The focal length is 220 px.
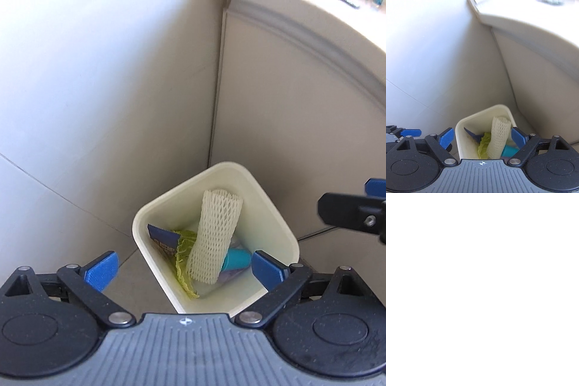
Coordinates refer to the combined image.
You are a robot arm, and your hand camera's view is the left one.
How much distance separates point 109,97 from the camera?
0.868ft

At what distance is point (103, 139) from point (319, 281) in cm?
32.8

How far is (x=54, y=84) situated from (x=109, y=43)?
0.083 meters

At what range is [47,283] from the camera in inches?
2.85

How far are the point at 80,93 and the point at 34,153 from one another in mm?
97

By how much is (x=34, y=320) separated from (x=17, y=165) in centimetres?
25.2

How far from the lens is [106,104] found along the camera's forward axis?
0.271m

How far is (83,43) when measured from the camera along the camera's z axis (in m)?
0.177

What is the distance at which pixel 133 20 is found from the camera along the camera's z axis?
20.1cm

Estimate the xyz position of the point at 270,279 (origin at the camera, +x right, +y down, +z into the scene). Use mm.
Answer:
(43, 47, 107)

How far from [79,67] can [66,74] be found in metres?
0.019

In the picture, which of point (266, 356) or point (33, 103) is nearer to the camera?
point (266, 356)

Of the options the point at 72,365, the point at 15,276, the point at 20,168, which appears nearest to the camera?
the point at 72,365

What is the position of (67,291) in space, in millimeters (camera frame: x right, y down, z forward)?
(-50, 39, 70)

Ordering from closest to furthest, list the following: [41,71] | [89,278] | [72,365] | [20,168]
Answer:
[72,365]
[89,278]
[41,71]
[20,168]

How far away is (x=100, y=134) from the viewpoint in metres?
0.300

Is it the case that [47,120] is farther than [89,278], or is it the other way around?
[47,120]

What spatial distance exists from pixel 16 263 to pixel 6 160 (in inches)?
9.17

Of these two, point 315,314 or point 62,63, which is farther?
point 62,63

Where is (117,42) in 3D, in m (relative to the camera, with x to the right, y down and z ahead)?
(-0.091, -0.188, 0.211)

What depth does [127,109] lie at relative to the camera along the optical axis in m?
0.308

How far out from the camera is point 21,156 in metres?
0.206

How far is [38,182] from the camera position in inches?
10.04
